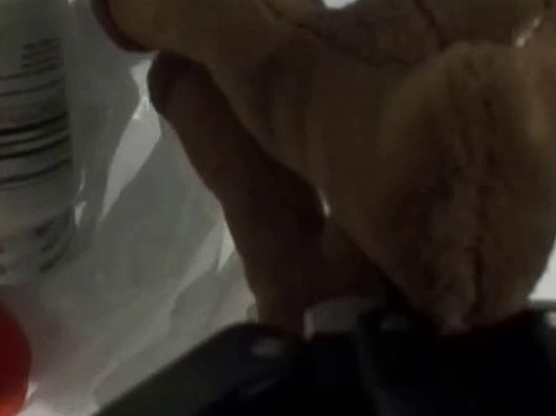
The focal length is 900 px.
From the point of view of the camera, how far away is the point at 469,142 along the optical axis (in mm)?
129

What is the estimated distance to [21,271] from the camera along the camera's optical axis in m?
0.26

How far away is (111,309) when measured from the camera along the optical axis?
0.992 ft

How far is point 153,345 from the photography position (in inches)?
11.81

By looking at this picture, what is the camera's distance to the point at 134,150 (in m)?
0.30

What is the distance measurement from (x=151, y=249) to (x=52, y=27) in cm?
8.9

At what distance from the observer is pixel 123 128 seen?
29.7cm

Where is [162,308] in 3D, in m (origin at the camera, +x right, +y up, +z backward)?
(-0.039, -0.033, -0.302)

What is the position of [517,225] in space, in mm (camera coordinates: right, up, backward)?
(34, -2, -131)

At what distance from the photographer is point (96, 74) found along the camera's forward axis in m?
0.28

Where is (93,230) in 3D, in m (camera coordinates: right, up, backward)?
(-0.061, -0.007, -0.299)

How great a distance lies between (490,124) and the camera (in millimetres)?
130

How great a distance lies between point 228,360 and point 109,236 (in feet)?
0.63

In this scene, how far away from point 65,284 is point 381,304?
181 mm

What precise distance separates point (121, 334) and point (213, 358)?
19.2 cm

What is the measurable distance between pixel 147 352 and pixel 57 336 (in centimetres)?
3.0

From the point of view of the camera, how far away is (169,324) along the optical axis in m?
0.30
